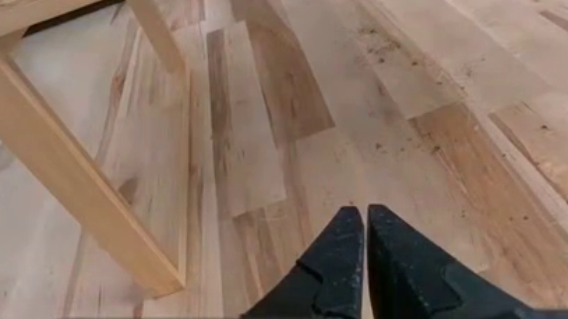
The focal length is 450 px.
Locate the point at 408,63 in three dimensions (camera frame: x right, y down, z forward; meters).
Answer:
(0.095, -0.073, 0.335)

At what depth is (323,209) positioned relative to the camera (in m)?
0.257

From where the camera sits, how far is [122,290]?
0.260 meters

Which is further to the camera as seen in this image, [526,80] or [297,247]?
[526,80]

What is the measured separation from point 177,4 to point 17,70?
45.5 cm

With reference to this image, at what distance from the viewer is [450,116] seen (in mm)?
279

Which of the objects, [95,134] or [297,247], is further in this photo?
[95,134]

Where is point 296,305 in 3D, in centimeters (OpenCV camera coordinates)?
(0.2, 2.0, 6.2)

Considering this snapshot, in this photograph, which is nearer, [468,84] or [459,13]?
[468,84]

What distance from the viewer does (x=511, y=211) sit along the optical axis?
21.6cm

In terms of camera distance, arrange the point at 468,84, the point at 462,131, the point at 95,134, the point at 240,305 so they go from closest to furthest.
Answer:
1. the point at 240,305
2. the point at 462,131
3. the point at 468,84
4. the point at 95,134

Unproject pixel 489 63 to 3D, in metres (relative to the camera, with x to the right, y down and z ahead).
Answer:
(0.144, -0.068, 0.305)

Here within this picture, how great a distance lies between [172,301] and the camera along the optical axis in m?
0.244

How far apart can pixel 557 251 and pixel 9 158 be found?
16.83 inches

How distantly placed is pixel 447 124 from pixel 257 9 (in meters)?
0.297

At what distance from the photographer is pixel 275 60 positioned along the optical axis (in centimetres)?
40.0

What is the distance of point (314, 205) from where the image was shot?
0.262 metres

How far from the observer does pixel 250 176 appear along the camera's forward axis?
0.977 ft

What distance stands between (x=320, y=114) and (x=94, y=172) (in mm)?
168

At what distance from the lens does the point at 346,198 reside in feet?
0.844

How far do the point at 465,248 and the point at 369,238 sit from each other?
0.142 metres

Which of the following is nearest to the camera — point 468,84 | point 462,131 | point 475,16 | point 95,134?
point 462,131

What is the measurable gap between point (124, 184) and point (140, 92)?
0.425ft
